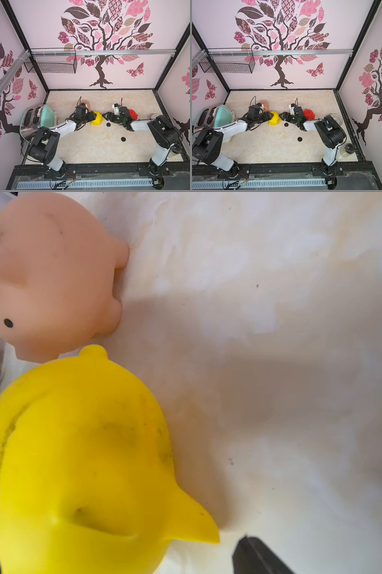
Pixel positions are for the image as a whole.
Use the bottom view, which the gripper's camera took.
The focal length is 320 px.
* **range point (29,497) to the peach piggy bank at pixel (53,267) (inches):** 5.9
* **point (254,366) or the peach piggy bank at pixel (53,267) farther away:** peach piggy bank at pixel (53,267)
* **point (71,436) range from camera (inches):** 4.8
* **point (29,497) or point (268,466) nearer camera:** point (29,497)
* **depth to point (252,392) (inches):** 6.7
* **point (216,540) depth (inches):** 6.1
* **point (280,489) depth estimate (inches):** 6.0
